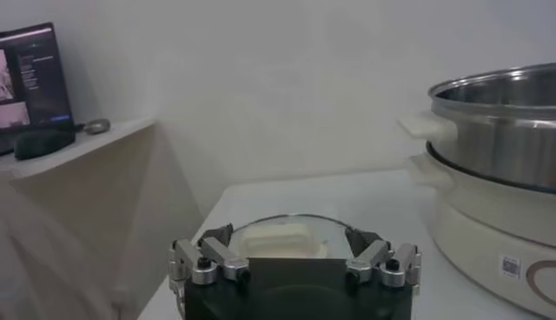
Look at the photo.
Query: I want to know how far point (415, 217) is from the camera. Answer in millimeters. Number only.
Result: 494
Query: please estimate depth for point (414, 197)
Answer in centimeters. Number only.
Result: 55.0
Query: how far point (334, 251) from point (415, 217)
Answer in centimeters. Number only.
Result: 16.2
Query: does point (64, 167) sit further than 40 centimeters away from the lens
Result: yes
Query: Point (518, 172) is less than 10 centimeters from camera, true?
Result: no
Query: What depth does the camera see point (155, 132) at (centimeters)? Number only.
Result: 76.2
